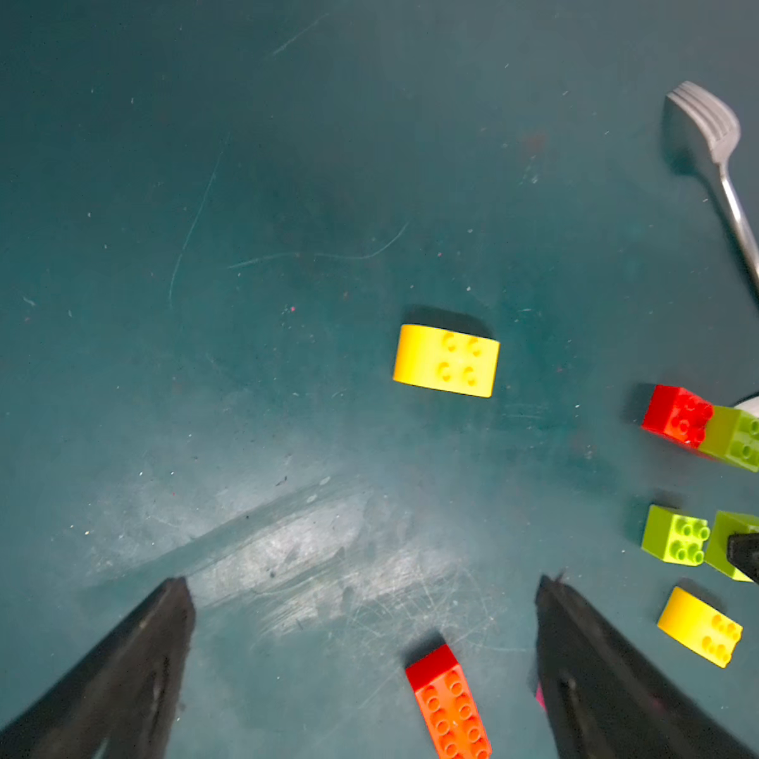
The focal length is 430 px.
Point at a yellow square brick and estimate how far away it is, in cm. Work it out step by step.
Pixel: (444, 359)
Endpoints: (397, 352), (495, 368)
Span in pixels = √((495 - 397)² + (368 - 352)²) = 99 px
Physical span ≈ 5.9 cm
Distance = focal length × physical span / span in pixels = 430 × 5.9 / 99 = 25.6 cm
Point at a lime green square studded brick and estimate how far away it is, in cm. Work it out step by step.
Pixel: (675, 533)
Endpoints: (669, 562), (681, 514)
Span in pixels = √((681 - 669)² + (562 - 514)²) = 49 px
Physical span ≈ 3.2 cm
Distance = focal length × physical span / span in pixels = 430 × 3.2 / 49 = 28.1 cm
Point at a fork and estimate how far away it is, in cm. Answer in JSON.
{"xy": [718, 124], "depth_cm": 28.7}
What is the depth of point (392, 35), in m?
0.244
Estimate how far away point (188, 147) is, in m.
0.221
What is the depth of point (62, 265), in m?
0.210
